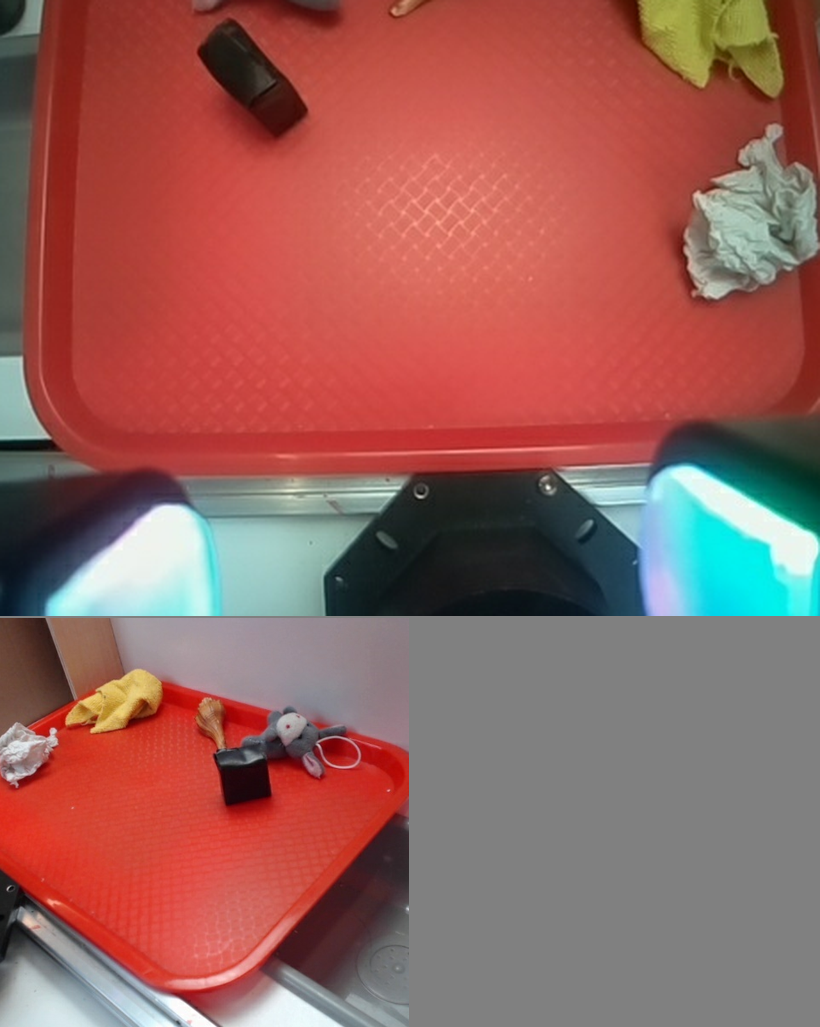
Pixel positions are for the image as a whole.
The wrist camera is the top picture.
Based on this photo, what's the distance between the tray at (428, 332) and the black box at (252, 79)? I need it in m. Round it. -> about 0.15 m
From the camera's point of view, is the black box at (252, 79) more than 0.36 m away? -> no
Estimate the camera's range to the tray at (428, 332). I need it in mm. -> about 296 mm
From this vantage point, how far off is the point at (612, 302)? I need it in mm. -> about 294 mm
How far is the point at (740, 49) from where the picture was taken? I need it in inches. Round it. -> about 12 in
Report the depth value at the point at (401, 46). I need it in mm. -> about 307 mm
